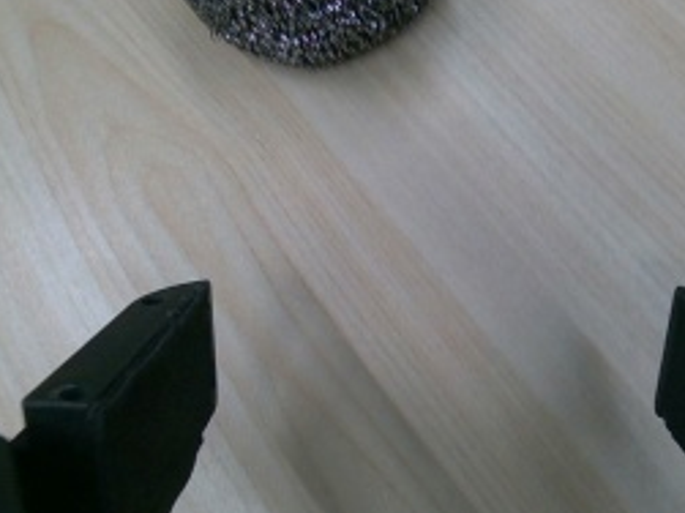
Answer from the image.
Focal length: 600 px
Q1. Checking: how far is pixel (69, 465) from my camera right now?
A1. Depth: 6.3 cm.

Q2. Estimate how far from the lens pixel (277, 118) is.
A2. Depth: 13.6 cm.

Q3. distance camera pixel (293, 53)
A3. Roughly 12.8 cm from the viewpoint.

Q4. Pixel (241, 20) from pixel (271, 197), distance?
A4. Roughly 3.7 cm.

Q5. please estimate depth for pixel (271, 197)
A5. Pixel (271, 197) sits about 13.2 cm away.

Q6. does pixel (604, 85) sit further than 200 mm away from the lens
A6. no

